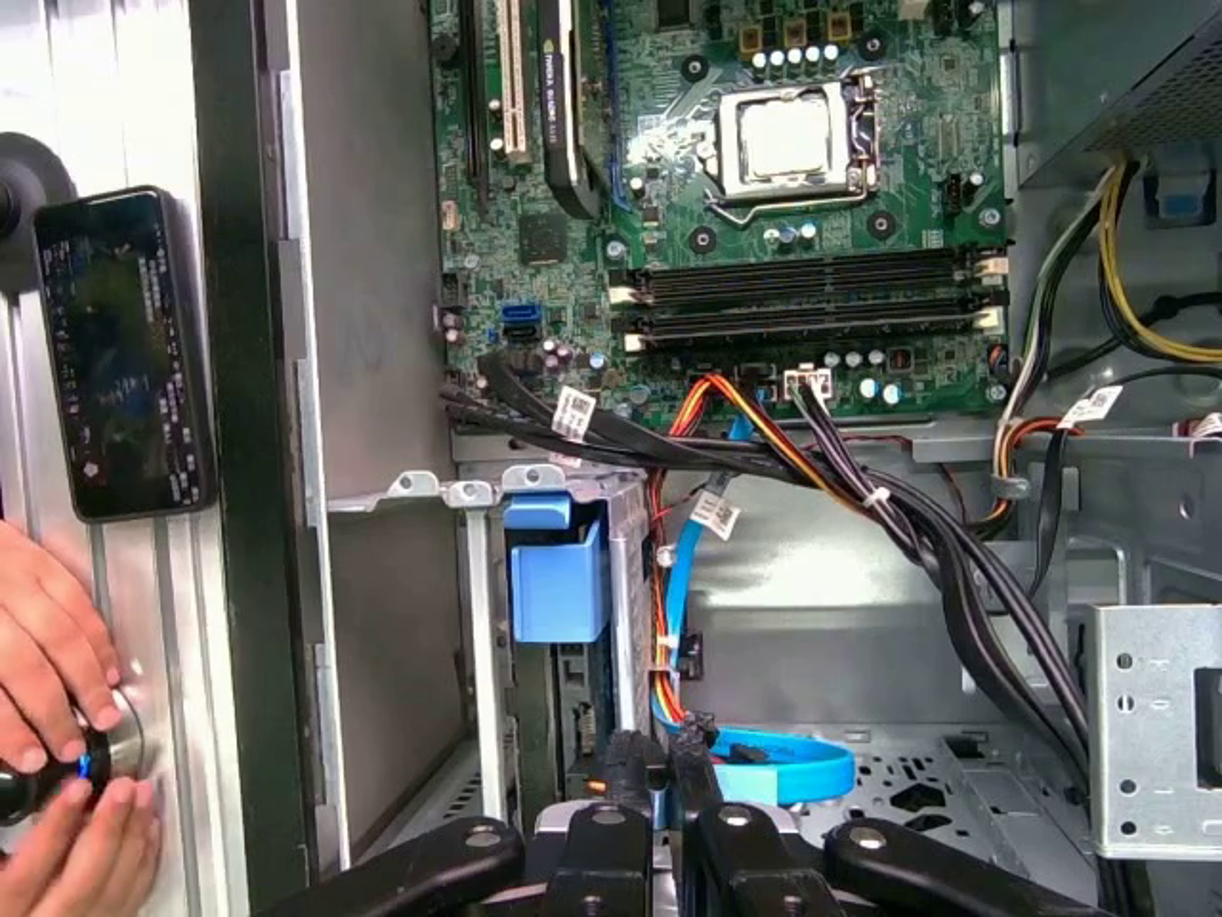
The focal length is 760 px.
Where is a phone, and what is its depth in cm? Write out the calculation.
Location: (115, 354)
Edges: (101, 194), (151, 515)
Apparent size = sqrt((151 - 101)^2 + (515 - 194)^2) = 325 px
Real size: about 16.5 cm
Distance = focal length * real size / apparent size = 760 * 16.5 / 325 = 38.6 cm
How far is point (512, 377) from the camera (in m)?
0.28
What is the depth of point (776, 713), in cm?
35.0
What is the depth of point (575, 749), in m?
0.21
